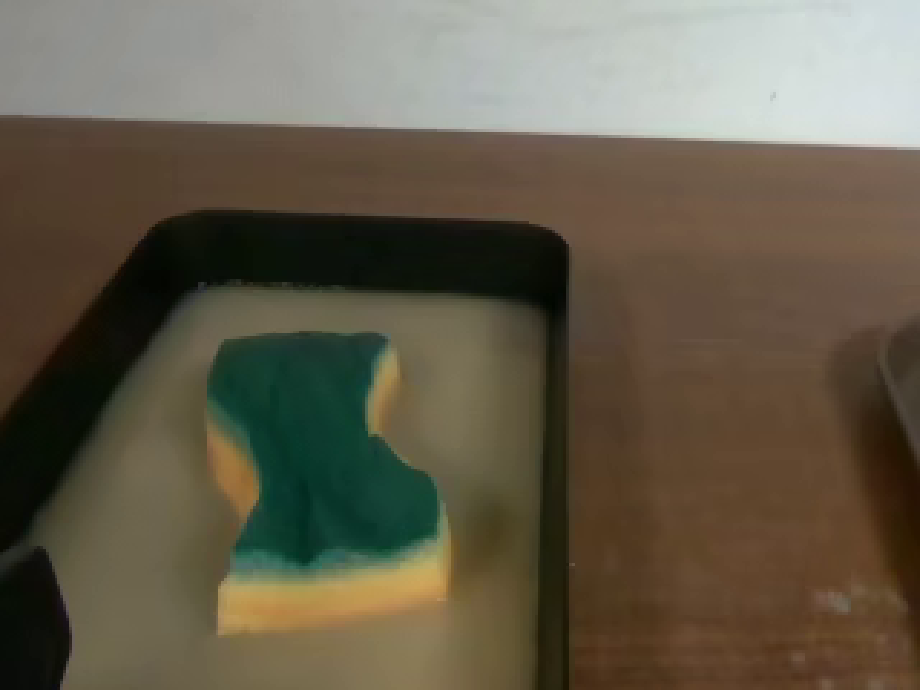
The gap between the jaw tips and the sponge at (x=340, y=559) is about 19.2 centimeters.
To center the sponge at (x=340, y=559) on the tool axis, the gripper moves 5.6 centimeters left and 12.5 centimeters down.
